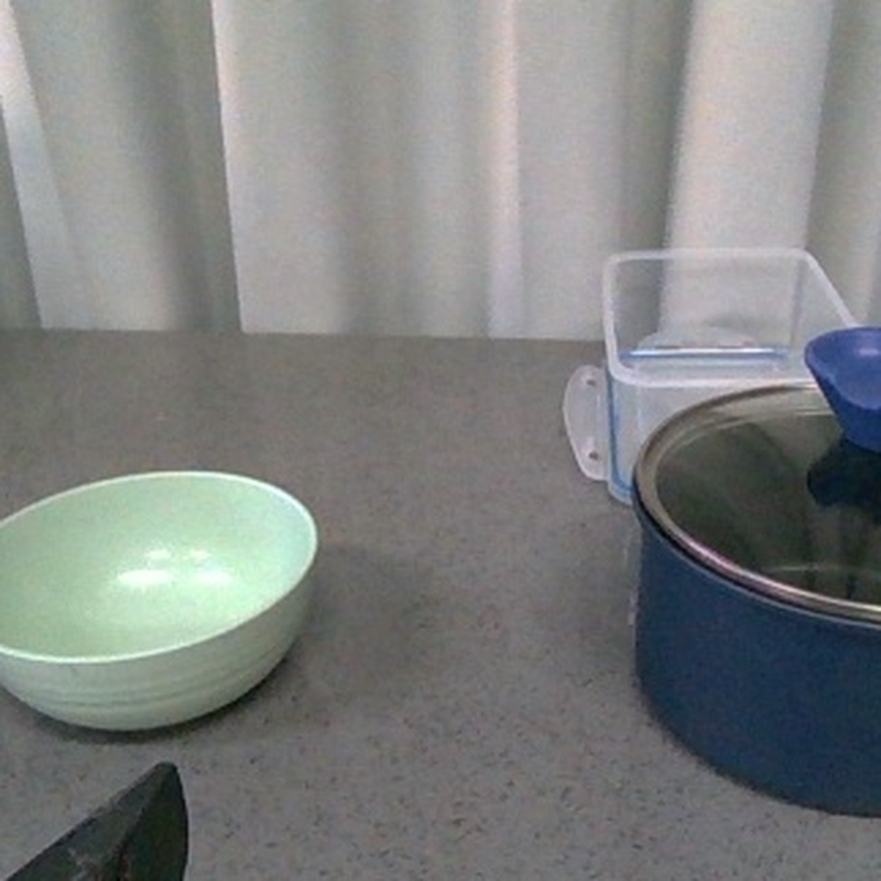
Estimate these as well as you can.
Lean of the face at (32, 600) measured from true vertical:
23 deg
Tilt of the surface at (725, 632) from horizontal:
83 deg
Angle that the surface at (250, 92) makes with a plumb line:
9 deg
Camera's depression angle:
25 deg
